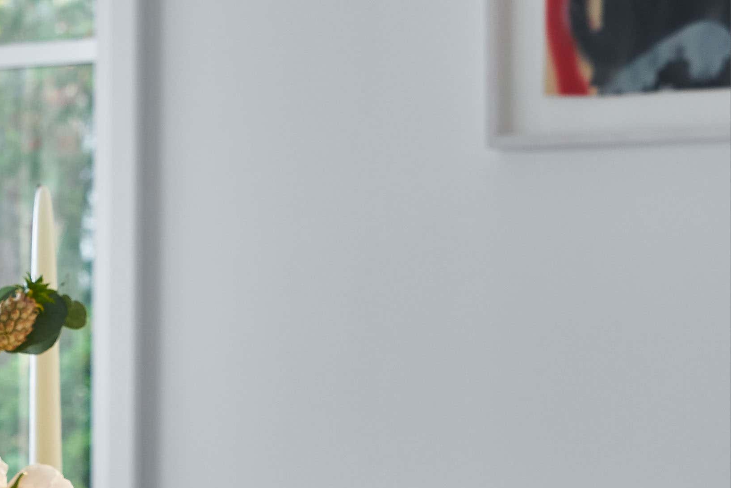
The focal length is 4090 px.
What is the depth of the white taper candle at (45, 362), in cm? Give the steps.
Edges: (45, 186), (45, 464)
Actual span ≈ 16.3 cm
Span in the image = 464 − 186 = 278 px
Depth = focal length × actual span ÷ span in the image = 4090 × 16.3 ÷ 278 = 239.8 cm
